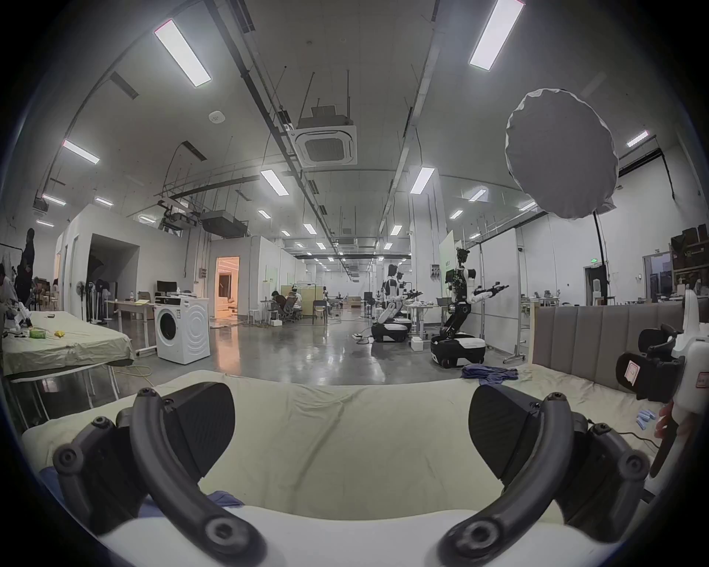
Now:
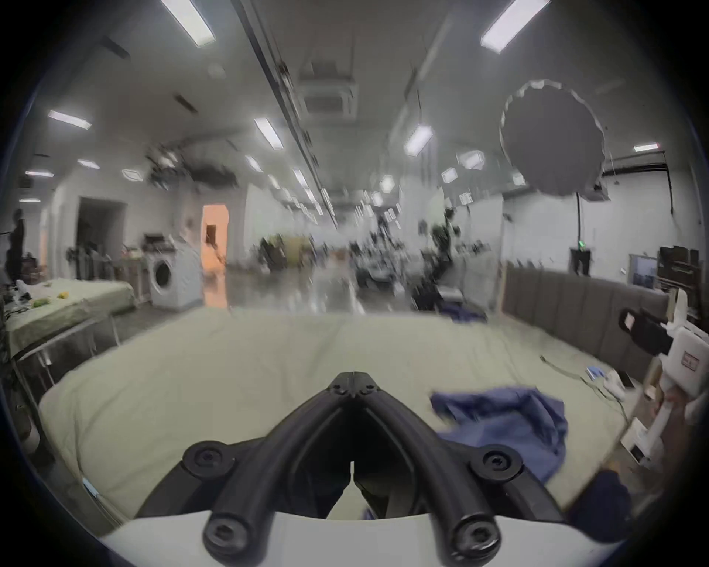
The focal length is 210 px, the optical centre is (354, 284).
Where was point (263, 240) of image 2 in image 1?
[275, 292]
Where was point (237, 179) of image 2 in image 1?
[248, 229]
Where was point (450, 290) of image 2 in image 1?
[471, 339]
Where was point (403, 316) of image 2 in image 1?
[421, 384]
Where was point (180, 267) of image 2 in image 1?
[186, 321]
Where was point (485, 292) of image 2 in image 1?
[509, 336]
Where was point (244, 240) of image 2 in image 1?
[257, 291]
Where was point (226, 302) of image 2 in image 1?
[239, 356]
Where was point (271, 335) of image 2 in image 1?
[261, 418]
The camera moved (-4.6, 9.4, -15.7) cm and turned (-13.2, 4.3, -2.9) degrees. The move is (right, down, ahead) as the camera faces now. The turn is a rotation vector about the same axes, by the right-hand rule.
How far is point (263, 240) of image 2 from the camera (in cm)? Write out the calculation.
Match in image 1: (275, 292)
Lens distortion: too large to triangulate
Estimated depth ≈ 688.3 cm
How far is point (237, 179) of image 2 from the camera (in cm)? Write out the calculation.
Match in image 1: (248, 229)
Lens distortion: too large to triangulate
Estimated depth ≈ 638.3 cm
